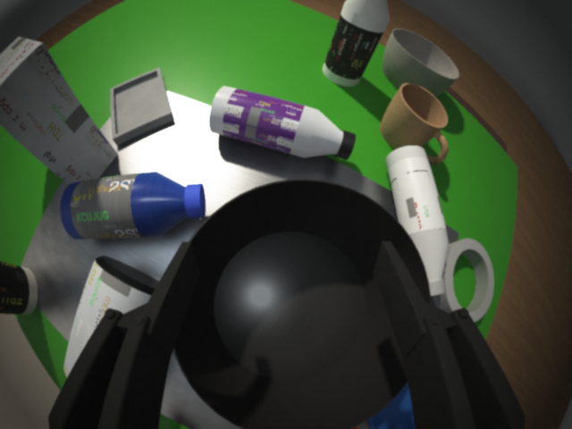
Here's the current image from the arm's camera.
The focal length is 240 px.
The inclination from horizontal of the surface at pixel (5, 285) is 90°.
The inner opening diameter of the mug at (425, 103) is 6.7 centimetres.
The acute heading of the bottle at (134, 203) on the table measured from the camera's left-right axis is 6°.
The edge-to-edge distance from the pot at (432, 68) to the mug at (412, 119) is 6.1 centimetres.
